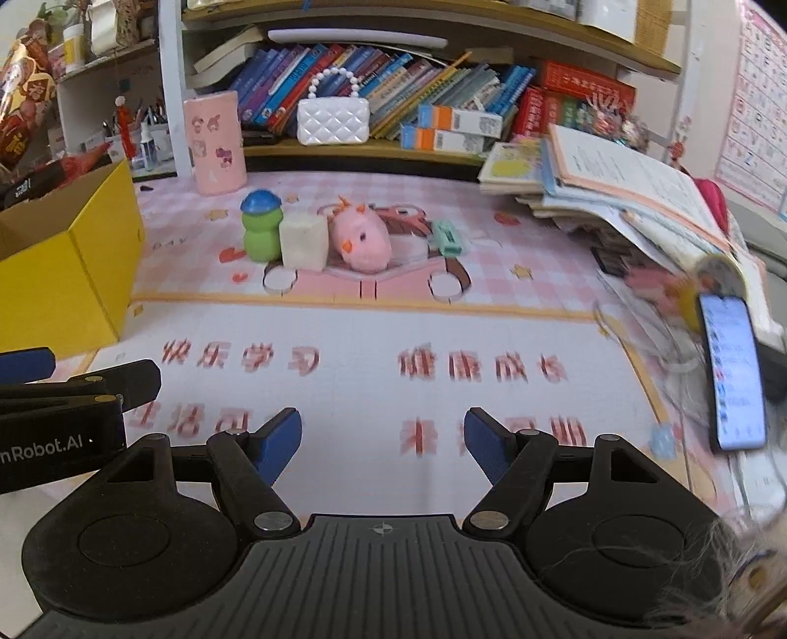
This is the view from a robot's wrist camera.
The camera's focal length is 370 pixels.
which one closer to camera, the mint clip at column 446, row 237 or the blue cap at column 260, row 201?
The blue cap

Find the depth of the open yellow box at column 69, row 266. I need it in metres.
Roughly 0.211 metres

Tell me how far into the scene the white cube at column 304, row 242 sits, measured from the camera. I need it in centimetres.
Roughly 34.0 centimetres

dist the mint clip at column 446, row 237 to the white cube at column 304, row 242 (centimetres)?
Roughly 15.8 centimetres

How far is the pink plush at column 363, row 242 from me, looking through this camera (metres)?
Roughly 0.341 metres

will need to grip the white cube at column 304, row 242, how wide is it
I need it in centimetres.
Roughly 4.7 centimetres

